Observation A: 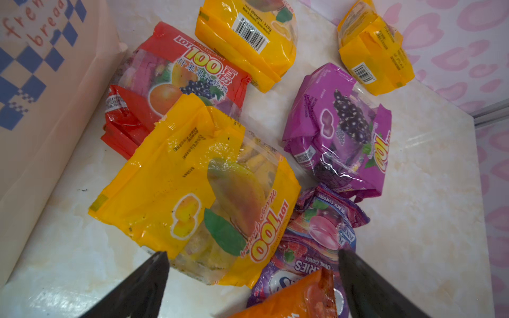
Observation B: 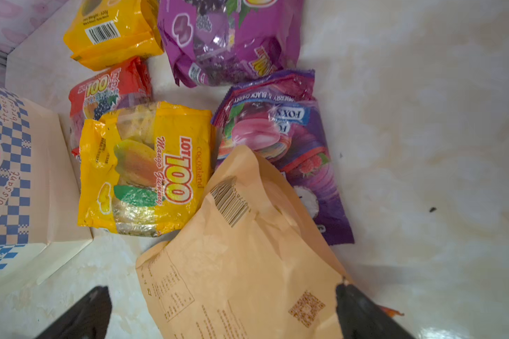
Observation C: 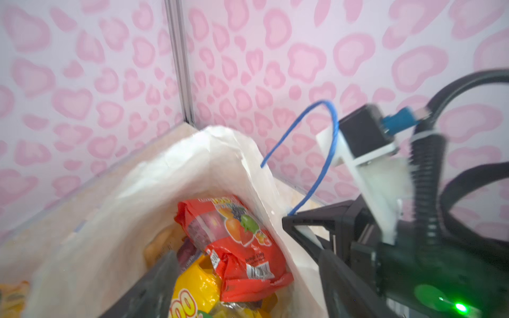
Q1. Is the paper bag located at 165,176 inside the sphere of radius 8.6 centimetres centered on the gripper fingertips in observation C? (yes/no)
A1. No.

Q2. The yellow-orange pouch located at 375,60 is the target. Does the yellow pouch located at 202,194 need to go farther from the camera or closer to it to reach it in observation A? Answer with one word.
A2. Farther.

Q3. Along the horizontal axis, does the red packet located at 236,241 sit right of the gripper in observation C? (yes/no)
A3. No.

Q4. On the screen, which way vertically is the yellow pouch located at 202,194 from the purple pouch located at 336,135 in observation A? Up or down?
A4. Down.

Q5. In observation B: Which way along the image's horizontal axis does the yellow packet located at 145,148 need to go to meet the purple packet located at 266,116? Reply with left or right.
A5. Right.

